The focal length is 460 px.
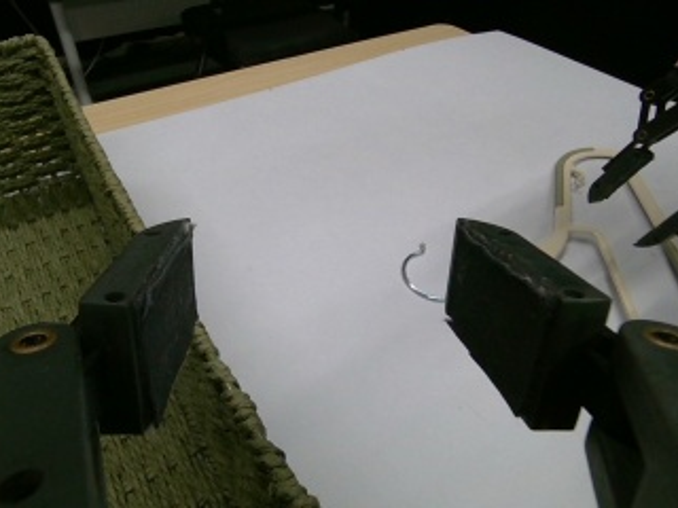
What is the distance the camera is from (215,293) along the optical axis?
29.9cm

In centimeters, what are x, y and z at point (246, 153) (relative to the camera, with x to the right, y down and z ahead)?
(-8.5, -9.3, 41.5)

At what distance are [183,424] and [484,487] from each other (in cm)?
15.5

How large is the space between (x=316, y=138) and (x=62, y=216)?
23.6 centimetres

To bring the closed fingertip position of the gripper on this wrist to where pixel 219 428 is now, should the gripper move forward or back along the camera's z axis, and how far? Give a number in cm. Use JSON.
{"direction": "forward", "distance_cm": 4.1}

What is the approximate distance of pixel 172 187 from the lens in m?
0.371

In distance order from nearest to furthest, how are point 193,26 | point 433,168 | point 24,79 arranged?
point 24,79 → point 433,168 → point 193,26

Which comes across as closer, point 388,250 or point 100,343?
point 100,343

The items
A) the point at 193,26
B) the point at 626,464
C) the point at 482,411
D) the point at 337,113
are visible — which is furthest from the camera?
the point at 193,26

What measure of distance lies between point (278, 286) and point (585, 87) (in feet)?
1.604

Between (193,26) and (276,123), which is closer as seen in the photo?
(276,123)

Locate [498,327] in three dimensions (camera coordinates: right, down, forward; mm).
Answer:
(30, 14, 90)

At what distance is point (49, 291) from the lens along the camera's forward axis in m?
0.281

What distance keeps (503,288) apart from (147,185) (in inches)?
13.67

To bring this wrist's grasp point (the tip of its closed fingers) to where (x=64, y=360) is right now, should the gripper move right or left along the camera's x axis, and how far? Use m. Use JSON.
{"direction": "left", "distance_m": 0.039}

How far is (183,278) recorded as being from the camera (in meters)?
0.093

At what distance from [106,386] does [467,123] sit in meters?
0.481

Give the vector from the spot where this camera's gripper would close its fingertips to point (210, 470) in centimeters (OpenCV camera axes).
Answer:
(-6.1, 9.9, 10.4)

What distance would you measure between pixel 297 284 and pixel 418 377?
98mm

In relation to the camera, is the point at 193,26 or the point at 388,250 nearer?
the point at 388,250

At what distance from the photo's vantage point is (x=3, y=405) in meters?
0.055

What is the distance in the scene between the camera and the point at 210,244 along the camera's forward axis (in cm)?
33.0

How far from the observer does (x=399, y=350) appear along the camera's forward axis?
11.22 inches

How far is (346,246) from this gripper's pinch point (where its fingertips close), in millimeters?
232

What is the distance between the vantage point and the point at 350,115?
19.00 inches

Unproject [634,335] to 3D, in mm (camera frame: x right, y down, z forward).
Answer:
(44, 12, 74)

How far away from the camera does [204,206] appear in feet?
1.175
